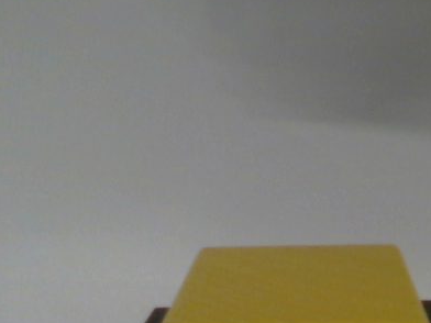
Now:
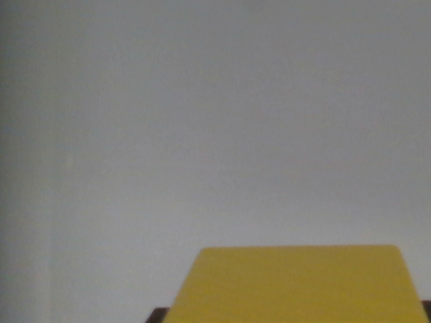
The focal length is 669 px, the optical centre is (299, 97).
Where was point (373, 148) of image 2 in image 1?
[420, 251]
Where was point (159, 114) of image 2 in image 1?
[69, 196]
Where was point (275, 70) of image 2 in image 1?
[259, 124]
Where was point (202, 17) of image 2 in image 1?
[139, 35]
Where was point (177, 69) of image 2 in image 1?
[97, 122]
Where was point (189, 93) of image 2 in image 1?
[118, 162]
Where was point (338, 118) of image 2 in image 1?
[362, 201]
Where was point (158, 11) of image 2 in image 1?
[65, 26]
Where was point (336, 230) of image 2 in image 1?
out of view
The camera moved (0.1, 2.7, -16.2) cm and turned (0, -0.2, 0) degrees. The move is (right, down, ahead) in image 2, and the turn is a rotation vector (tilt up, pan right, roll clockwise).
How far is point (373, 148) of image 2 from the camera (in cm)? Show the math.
Same point in image 1: (420, 251)
Lens distortion: small
Corrected for the turn = (420, 251) rotated by (0, 0.2, 0) degrees = (422, 251)
Shift in y = 251 - 148 = 103 px
Pixels from centre = 251 - 97 = 154 px
Depth = (focal length × move down - pixels from centre × move ahead) / shift = (669 × 2.7 - 154 × (-16.2)) / 103 = (1806.3 - (-2494.8)) / 103 = 4301.1 / 103 = 41.8 cm
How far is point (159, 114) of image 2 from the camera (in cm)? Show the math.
Same point in image 1: (69, 196)
Lens distortion: small
Corrected for the turn = (69, 196) rotated by (0, 0.2, 0) degrees = (72, 196)
Shift in x = 72 - 159 = -87 px
Pixels from centre = 72 - 299 = -227 px
Depth = (focal length × move right - pixels from centre × move ahead) / shift = (669 × 0.1 - (-227) × (-16.2)) / (-87) = (66.9 - 3677.4) / (-87) = -3610.5 / (-87) = 41.5 cm
